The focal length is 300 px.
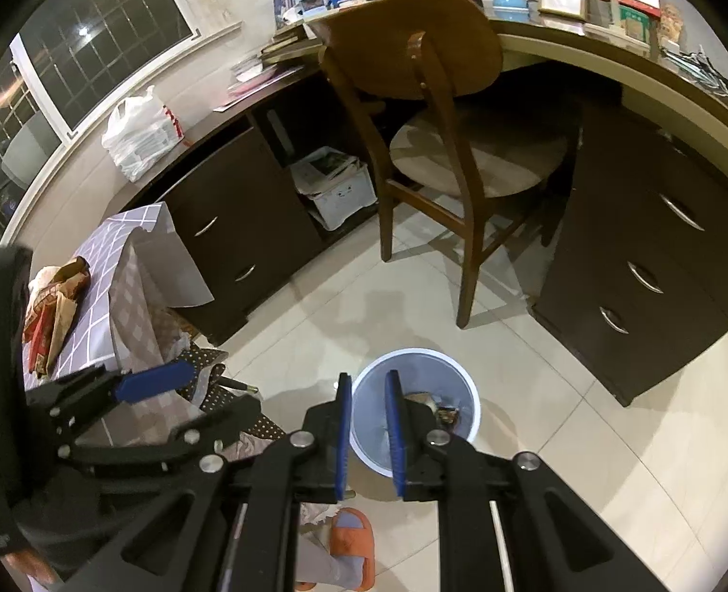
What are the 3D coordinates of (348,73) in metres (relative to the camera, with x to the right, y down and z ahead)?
(-0.031, -0.451, 0.471)

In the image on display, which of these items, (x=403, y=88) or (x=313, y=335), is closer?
(x=403, y=88)

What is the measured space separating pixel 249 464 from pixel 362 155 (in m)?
1.090

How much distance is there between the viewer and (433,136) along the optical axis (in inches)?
26.31

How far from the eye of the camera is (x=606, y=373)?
556 millimetres

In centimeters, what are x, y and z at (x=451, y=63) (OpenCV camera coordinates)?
(11.9, -32.2, 29.9)

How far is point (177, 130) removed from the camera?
0.712 meters

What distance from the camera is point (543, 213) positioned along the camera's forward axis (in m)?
0.865

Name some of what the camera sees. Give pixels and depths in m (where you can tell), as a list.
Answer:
- orange slipper [351,538]: 0.531 m
- brown paper bag [56,299]

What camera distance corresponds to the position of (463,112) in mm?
684

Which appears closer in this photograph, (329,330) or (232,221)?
(232,221)

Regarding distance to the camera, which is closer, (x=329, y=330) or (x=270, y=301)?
(x=329, y=330)

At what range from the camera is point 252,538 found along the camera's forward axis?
0.130ft

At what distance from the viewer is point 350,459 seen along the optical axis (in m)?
0.697

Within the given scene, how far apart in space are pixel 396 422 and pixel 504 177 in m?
0.595

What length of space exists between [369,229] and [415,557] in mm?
1117

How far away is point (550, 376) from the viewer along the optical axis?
0.659 metres

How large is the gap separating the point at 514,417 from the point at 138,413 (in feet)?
2.510
